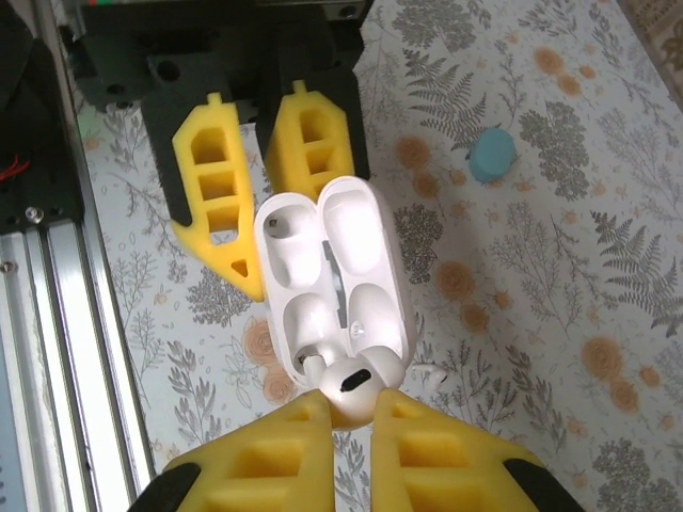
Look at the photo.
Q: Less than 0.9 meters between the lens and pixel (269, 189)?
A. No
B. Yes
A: B.
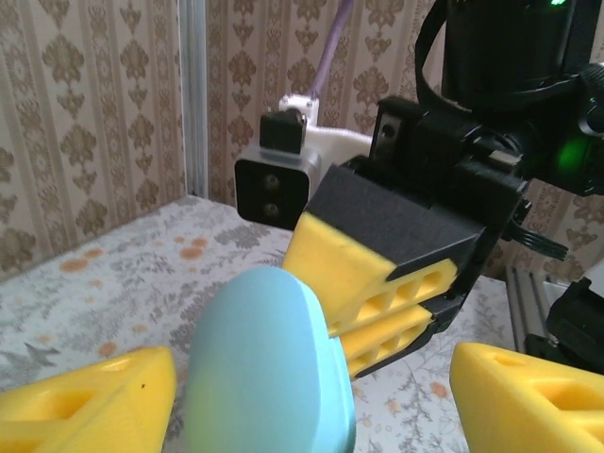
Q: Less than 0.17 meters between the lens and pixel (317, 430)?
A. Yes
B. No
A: A.
